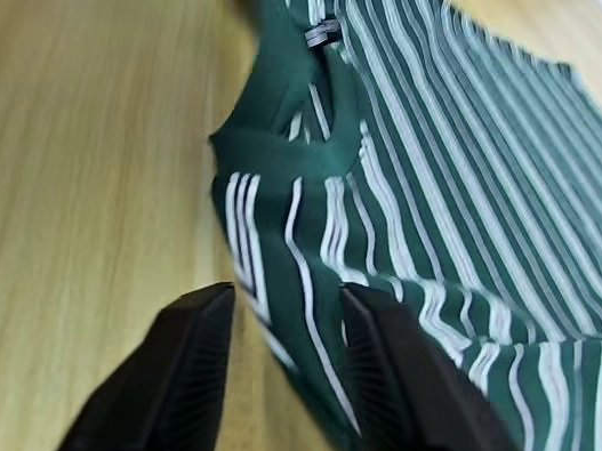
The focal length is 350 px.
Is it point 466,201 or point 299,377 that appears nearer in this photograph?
point 299,377

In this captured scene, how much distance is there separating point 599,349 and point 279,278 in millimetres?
175

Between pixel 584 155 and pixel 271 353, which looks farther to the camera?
pixel 584 155

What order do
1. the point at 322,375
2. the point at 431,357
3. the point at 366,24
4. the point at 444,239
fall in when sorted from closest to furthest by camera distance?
the point at 431,357 < the point at 322,375 < the point at 444,239 < the point at 366,24

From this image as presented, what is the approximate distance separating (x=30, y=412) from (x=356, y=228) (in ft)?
0.454

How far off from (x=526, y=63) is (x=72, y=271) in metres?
0.425

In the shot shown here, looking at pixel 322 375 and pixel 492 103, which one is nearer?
pixel 322 375

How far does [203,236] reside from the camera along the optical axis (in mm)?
144

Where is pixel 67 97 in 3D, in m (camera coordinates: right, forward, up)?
(-0.106, 0.160, 0.058)

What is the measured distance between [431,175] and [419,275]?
0.073 metres

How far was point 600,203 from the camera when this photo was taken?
273 mm

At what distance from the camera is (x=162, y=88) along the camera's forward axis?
0.182 metres

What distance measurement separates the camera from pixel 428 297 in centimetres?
15.8

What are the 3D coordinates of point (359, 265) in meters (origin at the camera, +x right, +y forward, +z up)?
(0.026, 0.153, -0.018)

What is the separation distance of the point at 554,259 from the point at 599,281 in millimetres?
36

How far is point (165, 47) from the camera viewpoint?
7.80 inches

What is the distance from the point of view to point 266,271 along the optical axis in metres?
0.138

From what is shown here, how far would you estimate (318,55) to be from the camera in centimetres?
22.8

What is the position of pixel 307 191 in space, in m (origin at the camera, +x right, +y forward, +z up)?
(0.003, 0.162, 0.015)

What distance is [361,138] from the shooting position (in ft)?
0.666

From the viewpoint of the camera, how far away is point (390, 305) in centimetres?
7.6

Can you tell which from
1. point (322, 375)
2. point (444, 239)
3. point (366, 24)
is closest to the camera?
point (322, 375)

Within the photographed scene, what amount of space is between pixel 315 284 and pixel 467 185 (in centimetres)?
13.8
